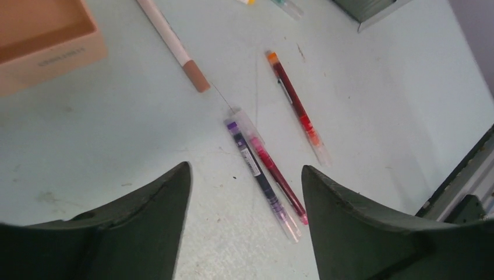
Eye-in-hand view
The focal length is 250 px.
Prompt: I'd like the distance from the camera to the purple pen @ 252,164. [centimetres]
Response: 25.2 cm

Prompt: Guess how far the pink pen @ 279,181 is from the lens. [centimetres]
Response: 26.1 cm

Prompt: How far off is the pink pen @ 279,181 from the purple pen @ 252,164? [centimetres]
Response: 3.4 cm

